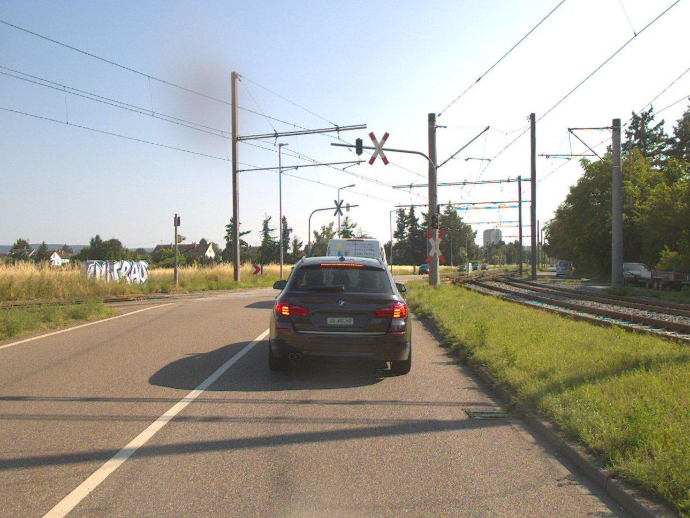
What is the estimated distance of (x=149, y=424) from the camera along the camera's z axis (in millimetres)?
6774

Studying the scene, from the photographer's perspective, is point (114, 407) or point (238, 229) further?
point (238, 229)

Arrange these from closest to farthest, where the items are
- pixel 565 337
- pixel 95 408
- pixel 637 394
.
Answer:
1. pixel 637 394
2. pixel 95 408
3. pixel 565 337

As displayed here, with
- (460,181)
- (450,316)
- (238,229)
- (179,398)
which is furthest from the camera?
(460,181)

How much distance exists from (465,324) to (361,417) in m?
7.02

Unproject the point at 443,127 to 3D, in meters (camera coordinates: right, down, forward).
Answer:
(4.40, -5.53, 33.55)

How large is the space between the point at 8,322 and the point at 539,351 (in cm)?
993

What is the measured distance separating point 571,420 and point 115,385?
17.0 ft

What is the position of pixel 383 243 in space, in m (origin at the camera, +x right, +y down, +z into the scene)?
(1.14, -0.43, 22.47)

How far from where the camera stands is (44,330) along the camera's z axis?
14248mm

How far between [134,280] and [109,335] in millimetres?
20779

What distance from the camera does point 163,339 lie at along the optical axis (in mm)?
13263

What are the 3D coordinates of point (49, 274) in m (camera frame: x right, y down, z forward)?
(-11.01, 0.56, 28.22)

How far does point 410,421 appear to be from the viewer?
7.02 m

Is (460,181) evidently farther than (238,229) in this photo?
Yes

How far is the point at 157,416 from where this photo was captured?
23.5ft

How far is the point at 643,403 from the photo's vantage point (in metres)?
5.95

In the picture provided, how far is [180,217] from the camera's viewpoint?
111 ft

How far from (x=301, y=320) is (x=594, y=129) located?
27596 mm

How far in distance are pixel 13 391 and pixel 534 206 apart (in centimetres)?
5468

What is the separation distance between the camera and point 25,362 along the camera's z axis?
33.8 feet

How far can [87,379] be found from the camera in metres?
9.07

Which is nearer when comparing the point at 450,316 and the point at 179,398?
the point at 179,398
